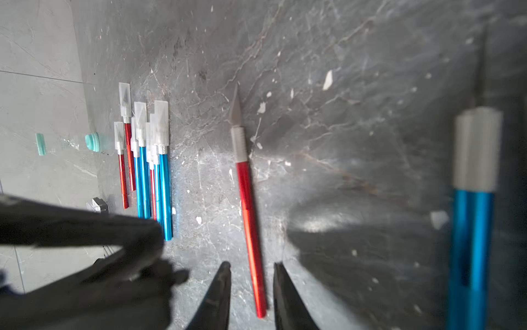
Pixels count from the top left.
> If I want a cropped picture showing the translucent greyish plastic protective caps @ [161, 120] without the bare red carving knife @ [248, 199], should I cut from the left or right side?
Right
> Which edge of the image, right or left, is the gripper closer to than the translucent greyish plastic protective caps @ [161, 120] is?
Right
